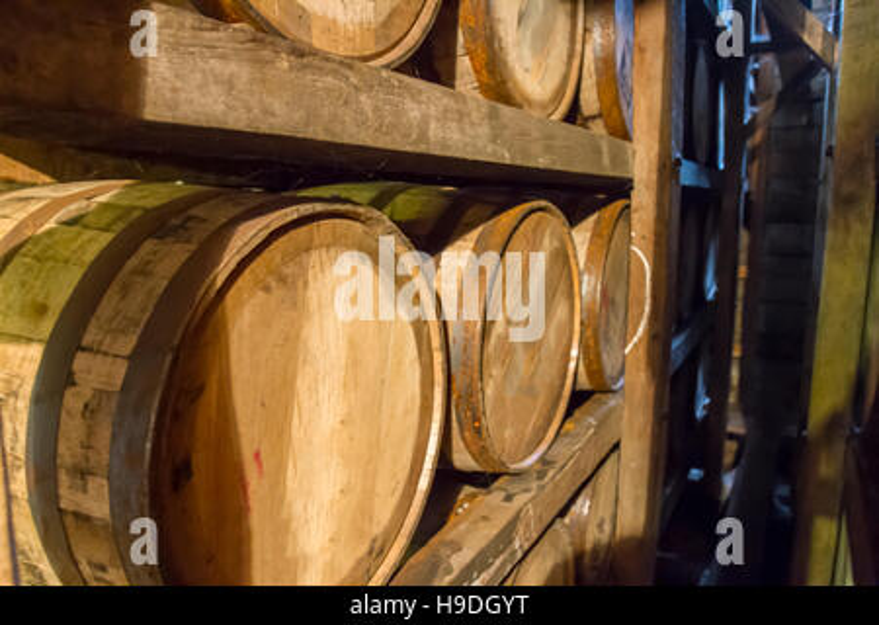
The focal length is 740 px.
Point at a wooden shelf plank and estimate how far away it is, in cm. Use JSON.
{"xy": [518, 506], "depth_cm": 153.8}
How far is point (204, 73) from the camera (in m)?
0.840
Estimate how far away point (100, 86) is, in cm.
76.5
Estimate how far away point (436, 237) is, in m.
1.391
